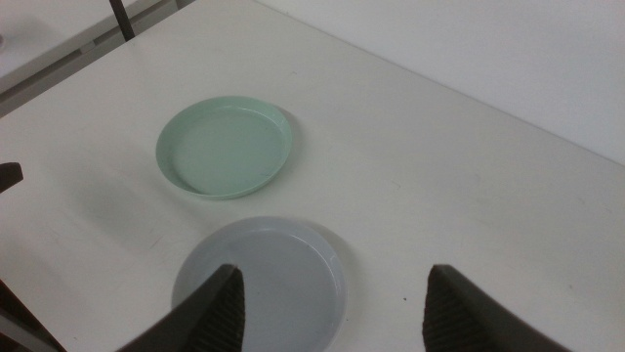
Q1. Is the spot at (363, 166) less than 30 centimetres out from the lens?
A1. Nope.

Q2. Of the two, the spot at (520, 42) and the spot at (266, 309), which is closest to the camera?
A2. The spot at (266, 309).

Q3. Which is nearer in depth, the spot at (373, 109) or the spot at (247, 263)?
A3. The spot at (247, 263).

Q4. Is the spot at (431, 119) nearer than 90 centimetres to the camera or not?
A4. Yep.

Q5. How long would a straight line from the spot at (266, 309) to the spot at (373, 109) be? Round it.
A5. 32 centimetres.

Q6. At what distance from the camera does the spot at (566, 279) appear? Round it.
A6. 49 centimetres.

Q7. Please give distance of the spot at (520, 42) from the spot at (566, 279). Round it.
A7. 30 centimetres.

